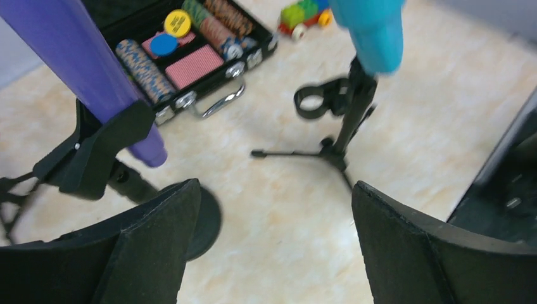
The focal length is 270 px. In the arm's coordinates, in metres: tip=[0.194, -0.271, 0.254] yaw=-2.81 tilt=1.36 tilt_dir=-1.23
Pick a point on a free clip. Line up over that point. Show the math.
Free clip: at (310, 115)
Spot straight below the gripper: (279, 252)
Gap right in the image ≈ 0.031 m
Gap up in the image ≈ 0.092 m
Image right, in the arm's axes = (cos(yaw), sin(yaw)) = (cos(-2.81), sin(-2.81)) = (-0.946, -0.326)
Image up, in the arm's axes = (-sin(yaw), cos(yaw)) = (0.326, -0.946)
Move = gap right × image right + gap up × image up = 0.031 × (-0.946, -0.326) + 0.092 × (0.326, -0.946) = (0.001, -0.097) m
Target = tip + move = (0.194, -0.271) + (0.001, -0.097) = (0.195, -0.368) m
Length of the move = √(0.001² + (-0.097)²) = 0.097 m
Lined up before the move (within 0.02 m)? 0.097 ≥ 0.02, so no
